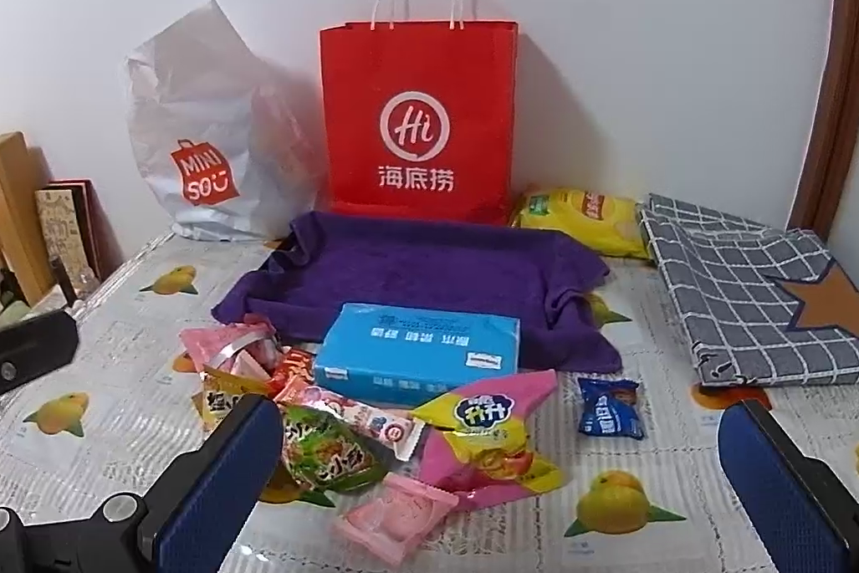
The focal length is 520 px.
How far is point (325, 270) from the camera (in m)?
0.577
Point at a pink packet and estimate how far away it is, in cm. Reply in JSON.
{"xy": [391, 526], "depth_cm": 27.7}
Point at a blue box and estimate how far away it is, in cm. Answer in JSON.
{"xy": [381, 353], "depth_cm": 37.7}
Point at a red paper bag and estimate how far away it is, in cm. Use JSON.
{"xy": [418, 99], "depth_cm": 56.4}
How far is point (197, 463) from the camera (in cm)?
7.4
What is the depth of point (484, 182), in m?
0.603
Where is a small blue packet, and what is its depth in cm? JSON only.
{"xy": [609, 413], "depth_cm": 38.7}
